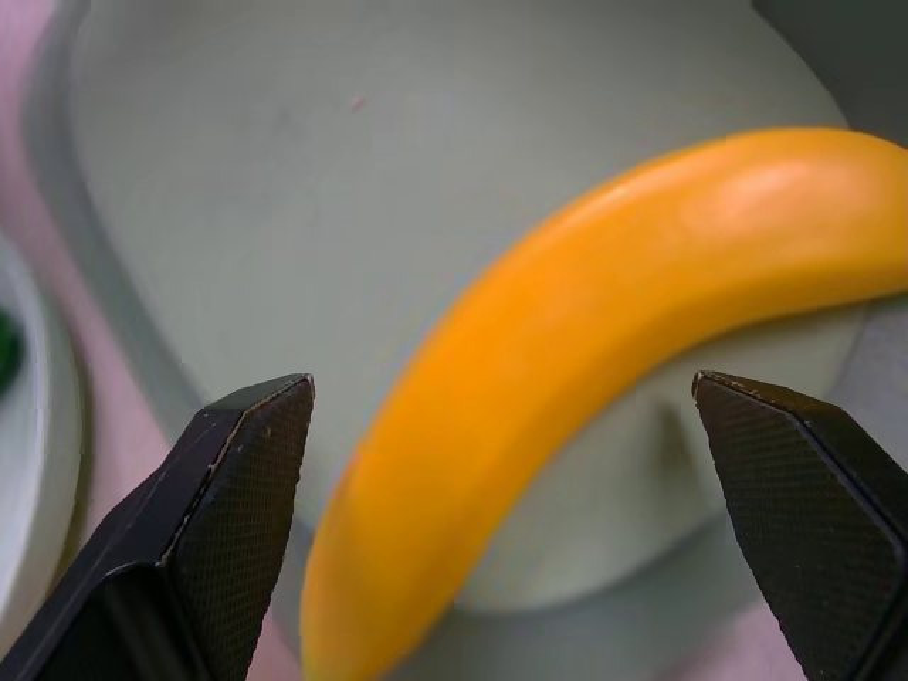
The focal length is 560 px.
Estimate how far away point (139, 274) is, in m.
0.175
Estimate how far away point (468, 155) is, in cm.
14.3
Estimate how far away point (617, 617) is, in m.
0.107
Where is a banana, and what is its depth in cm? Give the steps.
Pixel: (596, 342)
Opposite edges: (310, 559), (885, 140)
Apparent size = sqrt((885 - 310)^2 + (559 - 140)^2) = 711 px
Physical size ≈ 12.9 cm
Depth = focal length * physical size / apparent size = 560 * 12.9 / 711 = 10.2 cm
